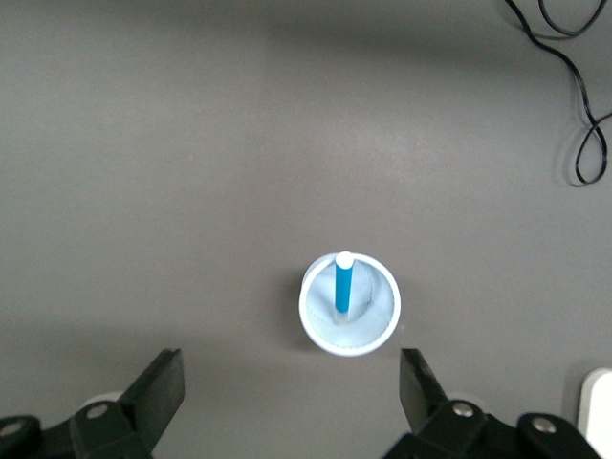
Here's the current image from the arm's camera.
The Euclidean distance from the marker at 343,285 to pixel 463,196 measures 19.8 cm.
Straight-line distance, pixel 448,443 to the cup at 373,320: 29.3 cm.
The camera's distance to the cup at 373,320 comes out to 37.9 cm.
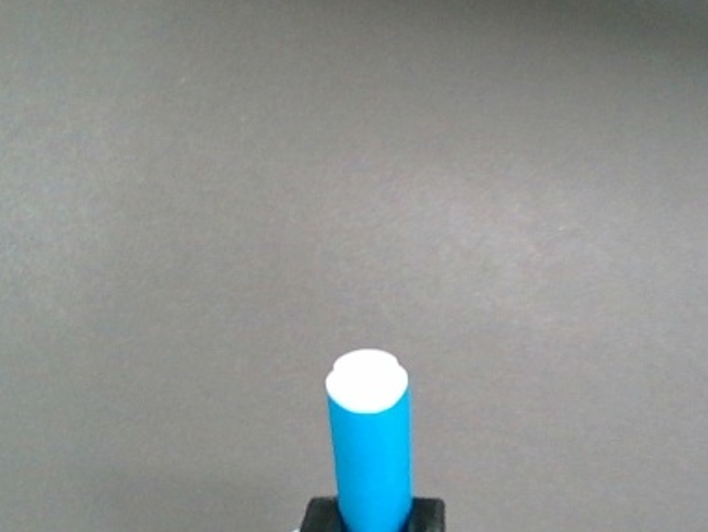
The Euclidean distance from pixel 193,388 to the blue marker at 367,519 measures 16.6 cm.
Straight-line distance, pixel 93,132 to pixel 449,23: 16.4 cm.
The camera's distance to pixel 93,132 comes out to 31.2 cm.
